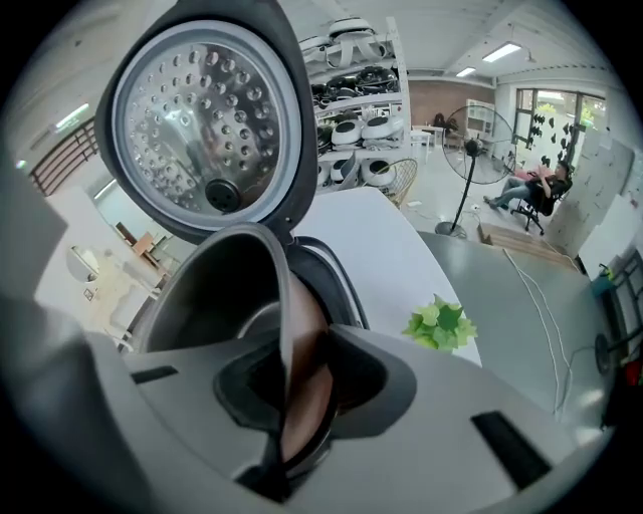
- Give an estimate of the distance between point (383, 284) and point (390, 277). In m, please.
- 0.026 m
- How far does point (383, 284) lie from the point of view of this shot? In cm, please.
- 33.2 cm
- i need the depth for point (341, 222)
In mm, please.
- 520 mm
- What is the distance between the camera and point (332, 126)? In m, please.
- 1.216 m
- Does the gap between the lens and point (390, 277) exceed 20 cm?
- yes
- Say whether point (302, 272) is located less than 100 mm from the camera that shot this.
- no
